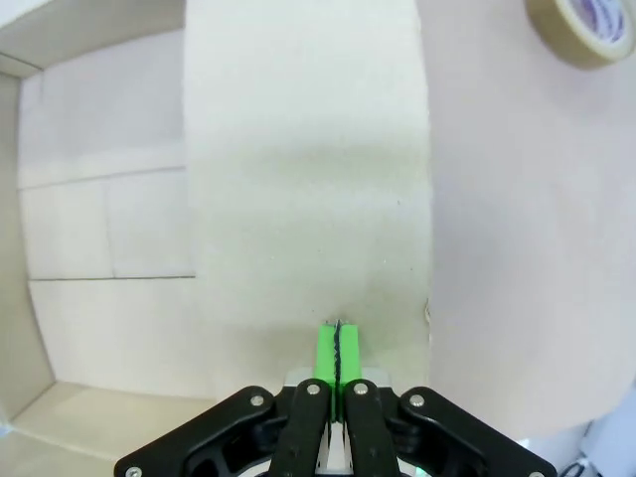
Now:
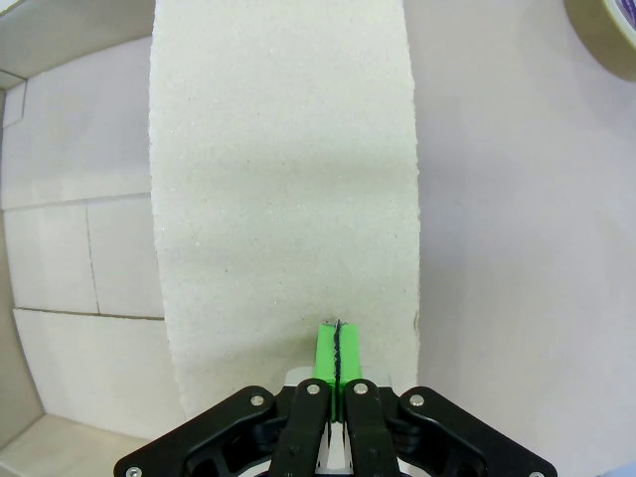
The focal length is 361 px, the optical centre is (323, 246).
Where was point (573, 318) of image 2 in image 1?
[534, 275]
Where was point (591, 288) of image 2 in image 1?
[549, 249]
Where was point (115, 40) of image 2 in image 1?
[132, 35]
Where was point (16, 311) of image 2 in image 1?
[31, 283]
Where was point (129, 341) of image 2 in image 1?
[144, 301]
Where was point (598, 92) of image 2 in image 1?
[554, 81]
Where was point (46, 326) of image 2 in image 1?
[61, 295]
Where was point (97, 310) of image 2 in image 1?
[114, 274]
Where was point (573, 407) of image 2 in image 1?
[541, 358]
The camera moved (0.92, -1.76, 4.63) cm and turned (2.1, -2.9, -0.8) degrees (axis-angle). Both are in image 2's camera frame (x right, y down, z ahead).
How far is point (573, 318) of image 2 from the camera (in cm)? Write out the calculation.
In image 1: (534, 275)
Lens distortion: too large to triangulate
Depth by eye ≈ 23.6 cm
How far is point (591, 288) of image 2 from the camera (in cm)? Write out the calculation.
In image 1: (549, 249)
Lens distortion: too large to triangulate
Depth by eye ≈ 23.2 cm
